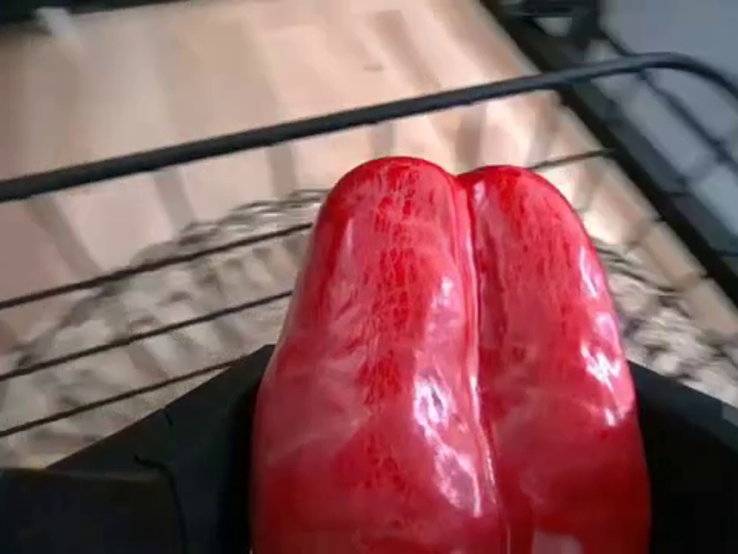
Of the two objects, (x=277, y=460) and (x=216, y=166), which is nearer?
(x=277, y=460)

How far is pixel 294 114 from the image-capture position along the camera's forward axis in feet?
1.025

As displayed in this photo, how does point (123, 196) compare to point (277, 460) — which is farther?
point (123, 196)

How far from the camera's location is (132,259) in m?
0.251

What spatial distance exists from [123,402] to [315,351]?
17.4 centimetres

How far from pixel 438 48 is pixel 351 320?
13.06 inches

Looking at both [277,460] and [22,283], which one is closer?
[277,460]

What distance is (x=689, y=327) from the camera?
242 mm

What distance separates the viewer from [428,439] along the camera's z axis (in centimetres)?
6.5

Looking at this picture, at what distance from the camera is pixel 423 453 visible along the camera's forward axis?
64 millimetres

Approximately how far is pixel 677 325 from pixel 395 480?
0.767 ft

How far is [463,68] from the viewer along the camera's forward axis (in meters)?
0.345

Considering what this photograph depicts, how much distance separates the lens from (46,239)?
0.257 m

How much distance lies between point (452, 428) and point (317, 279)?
3.1cm

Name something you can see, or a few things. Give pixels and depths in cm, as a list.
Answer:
- red pepper [452, 370]: 7.1 cm

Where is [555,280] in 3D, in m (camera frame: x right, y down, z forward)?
(0.029, 0.001, 0.078)

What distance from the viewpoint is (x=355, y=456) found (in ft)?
0.213

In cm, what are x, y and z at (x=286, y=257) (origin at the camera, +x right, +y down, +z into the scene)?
(-4.1, -1.0, 25.4)
